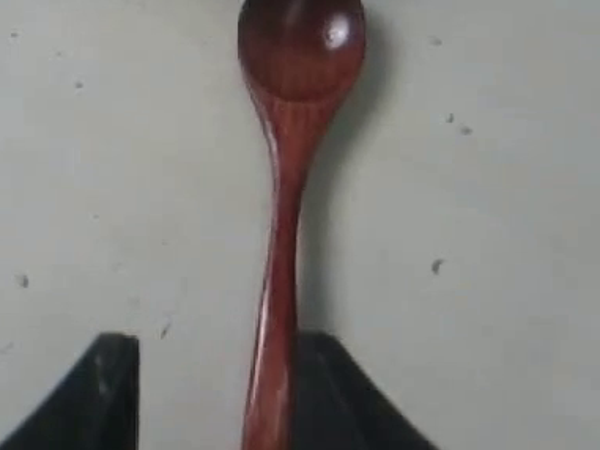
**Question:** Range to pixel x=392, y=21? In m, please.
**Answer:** Close to 0.257 metres.

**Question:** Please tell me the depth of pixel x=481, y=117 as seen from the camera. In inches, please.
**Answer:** Roughly 9.8 inches.

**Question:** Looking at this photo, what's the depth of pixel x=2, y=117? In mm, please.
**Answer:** I'd estimate 228 millimetres.

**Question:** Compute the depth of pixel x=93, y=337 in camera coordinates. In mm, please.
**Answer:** 207 millimetres.

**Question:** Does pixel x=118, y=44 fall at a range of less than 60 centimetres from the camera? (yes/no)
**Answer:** Yes

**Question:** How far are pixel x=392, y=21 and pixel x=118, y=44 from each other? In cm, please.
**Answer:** About 9.0 centimetres, straight-line.

